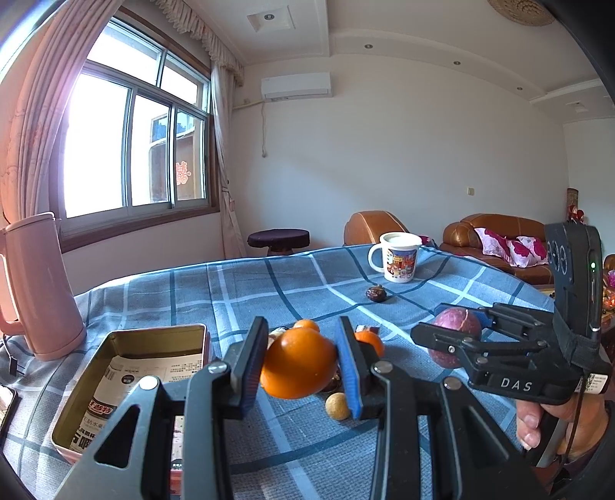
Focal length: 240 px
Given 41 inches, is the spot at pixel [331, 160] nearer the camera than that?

nope

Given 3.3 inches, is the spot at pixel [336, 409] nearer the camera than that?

nope

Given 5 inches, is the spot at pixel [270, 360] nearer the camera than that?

yep

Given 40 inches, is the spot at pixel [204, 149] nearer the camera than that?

nope

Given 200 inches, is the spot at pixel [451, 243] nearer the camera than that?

yep

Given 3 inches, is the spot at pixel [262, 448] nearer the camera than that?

nope

